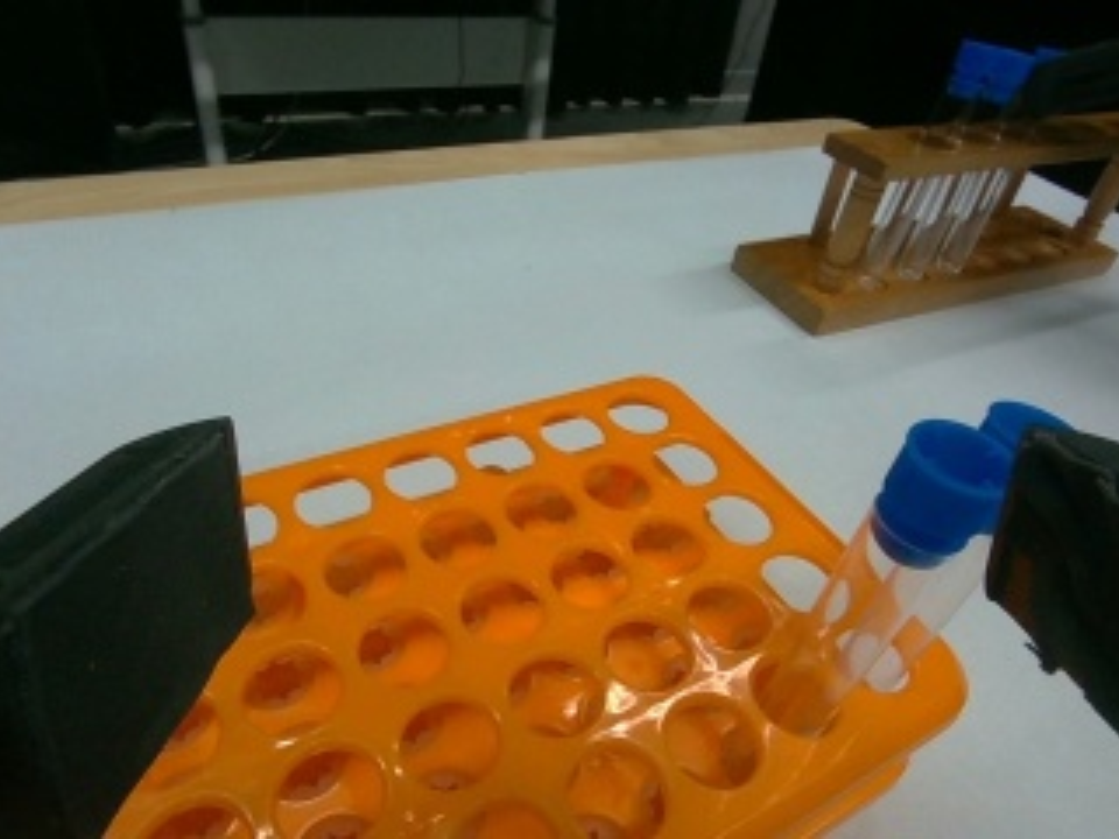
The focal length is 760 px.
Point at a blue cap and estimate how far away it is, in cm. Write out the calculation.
Pixel: (938, 498)
Edge pixels: (912, 564), (970, 429)
Span in pixels = sqrt((970 - 912)^2 + (564 - 429)^2) = 147 px
Physical span ≈ 2.3 cm
Depth = focal length * physical span / span in pixels = 760 * 2.3 / 147 = 11.9 cm
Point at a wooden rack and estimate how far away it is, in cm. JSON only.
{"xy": [809, 274], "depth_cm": 37.7}
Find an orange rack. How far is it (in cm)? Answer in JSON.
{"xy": [480, 686], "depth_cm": 14.9}
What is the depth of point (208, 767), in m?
0.13
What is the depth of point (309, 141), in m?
1.99
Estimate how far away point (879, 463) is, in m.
0.29
